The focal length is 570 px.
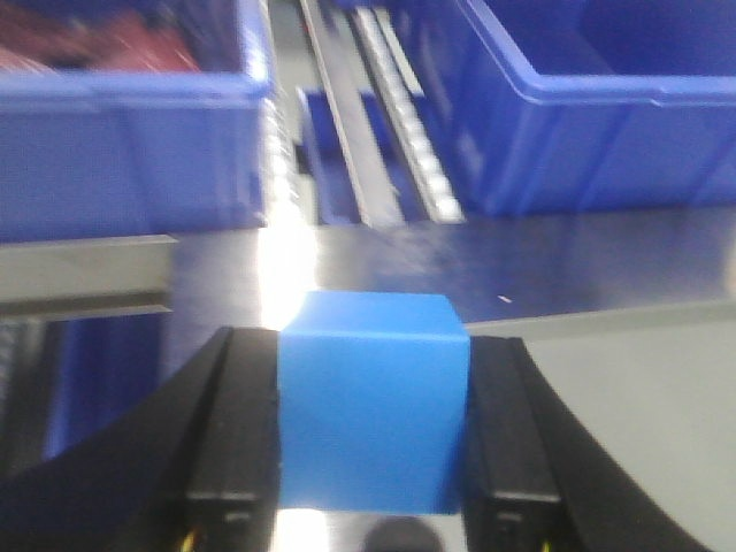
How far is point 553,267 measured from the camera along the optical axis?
0.487m

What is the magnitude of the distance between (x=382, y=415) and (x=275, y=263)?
0.354 metres

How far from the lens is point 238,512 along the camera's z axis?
80mm

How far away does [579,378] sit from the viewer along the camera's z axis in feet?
1.267

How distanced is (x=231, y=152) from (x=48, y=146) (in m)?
0.127

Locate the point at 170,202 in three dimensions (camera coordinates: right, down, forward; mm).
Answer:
(-152, -40, 468)

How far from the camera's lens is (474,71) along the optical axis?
0.555 metres

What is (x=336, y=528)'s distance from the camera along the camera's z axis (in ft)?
0.994

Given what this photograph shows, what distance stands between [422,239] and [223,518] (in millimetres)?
425

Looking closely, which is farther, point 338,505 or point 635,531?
point 338,505

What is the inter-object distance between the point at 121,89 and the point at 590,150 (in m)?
0.391

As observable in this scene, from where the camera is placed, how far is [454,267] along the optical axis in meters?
0.470

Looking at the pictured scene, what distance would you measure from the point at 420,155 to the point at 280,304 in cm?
29.9

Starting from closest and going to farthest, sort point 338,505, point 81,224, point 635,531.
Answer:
point 635,531, point 338,505, point 81,224

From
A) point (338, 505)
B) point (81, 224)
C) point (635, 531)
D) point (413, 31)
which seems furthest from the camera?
point (413, 31)

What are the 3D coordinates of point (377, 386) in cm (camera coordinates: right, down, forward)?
(0.4, 2.5, 10.4)

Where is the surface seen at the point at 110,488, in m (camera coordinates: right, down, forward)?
(-0.029, 0.028, 0.068)

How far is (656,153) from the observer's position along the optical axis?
53.1 centimetres

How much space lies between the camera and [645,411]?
37.1 cm

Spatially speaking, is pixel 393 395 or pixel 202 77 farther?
pixel 202 77

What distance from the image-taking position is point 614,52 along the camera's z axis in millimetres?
824

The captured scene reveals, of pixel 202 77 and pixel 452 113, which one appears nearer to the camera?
pixel 202 77

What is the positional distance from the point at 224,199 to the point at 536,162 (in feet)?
0.909
